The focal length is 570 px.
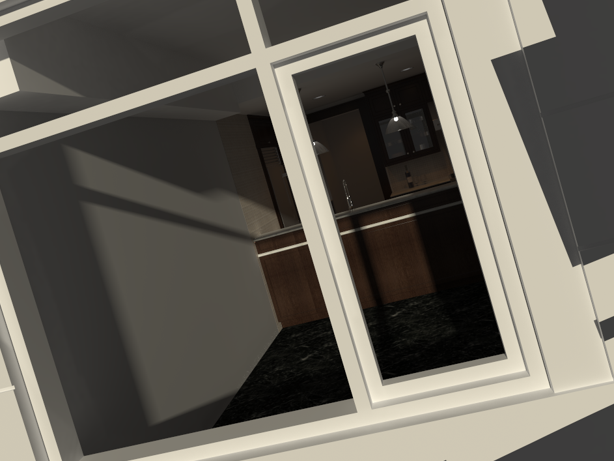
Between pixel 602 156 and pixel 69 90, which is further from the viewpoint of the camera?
pixel 69 90

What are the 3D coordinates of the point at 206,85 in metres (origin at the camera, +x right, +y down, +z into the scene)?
(-0.44, -0.63, 2.46)

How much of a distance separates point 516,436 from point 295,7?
3581 millimetres

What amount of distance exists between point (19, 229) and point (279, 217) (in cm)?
488

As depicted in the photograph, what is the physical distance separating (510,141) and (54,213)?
2542mm

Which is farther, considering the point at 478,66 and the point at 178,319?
the point at 178,319

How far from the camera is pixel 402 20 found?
2274mm

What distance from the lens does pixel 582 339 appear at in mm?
2287

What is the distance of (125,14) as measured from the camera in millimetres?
3630

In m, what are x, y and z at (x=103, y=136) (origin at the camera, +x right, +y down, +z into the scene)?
(-1.44, -0.67, 4.06)

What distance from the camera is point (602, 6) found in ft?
6.74

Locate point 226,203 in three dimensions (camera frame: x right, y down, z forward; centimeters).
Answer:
(-84, -29, 606)

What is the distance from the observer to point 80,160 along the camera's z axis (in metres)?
3.72

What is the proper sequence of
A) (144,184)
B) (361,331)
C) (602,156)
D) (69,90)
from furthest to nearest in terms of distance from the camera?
(144,184) → (69,90) → (361,331) → (602,156)

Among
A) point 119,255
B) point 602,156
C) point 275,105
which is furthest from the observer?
point 119,255

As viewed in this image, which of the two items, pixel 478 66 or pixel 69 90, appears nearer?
pixel 478 66

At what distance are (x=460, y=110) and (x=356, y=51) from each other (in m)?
0.50

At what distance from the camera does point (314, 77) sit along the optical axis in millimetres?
6058

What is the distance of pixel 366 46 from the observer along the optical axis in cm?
235

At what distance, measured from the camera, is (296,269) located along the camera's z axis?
21.5 ft

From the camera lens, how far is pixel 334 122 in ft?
42.5

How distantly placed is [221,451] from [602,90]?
2.21 metres

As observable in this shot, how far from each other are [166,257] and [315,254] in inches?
92.0
